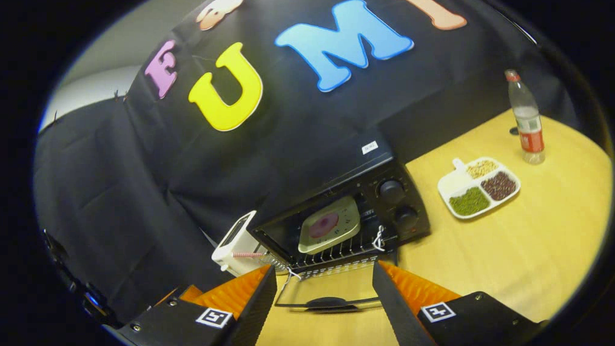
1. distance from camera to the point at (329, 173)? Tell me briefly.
Approximately 36.2 centimeters.
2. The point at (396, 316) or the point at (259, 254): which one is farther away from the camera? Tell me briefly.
The point at (259, 254), it's more distant.
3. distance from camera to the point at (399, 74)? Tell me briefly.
About 41.2 centimeters from the camera.
